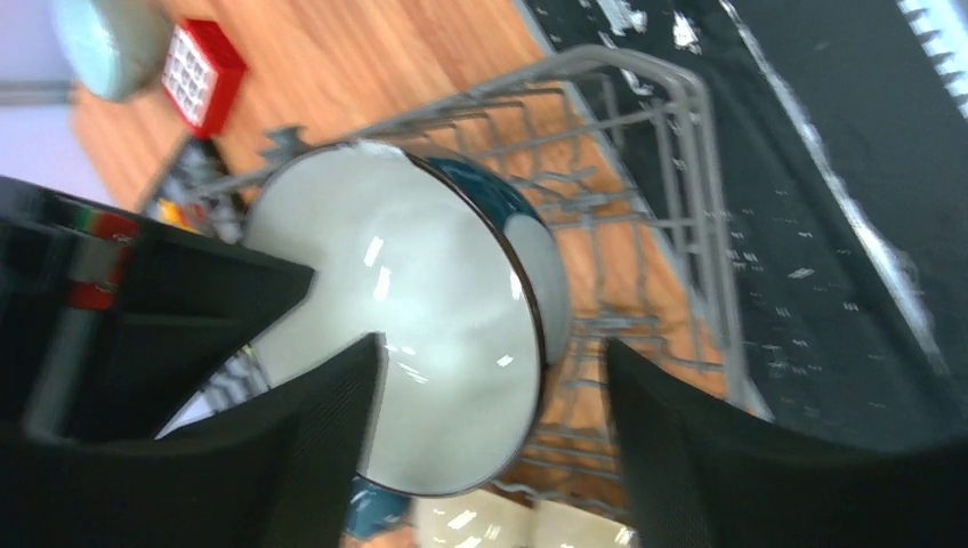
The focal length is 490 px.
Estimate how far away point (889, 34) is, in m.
0.217
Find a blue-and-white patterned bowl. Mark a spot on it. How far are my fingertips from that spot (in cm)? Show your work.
Where the fingertips would meet: pixel (490, 340), depth ≈ 14.9 cm
Blue-and-white patterned bowl: pixel (425, 242), depth ≈ 16.9 cm
Forward = object depth − fingertip depth = 16.9 − 14.9 = 2.0 cm
Right of the fingertips ≈ -2.2 cm
Down from the fingertips ≈ -3.1 cm
Total distance = √(forward² + right² + down²) = √(2.0² + (-2.2)² + (-3.1)²) = 4.3 cm
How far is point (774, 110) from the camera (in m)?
0.251
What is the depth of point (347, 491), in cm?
10.8
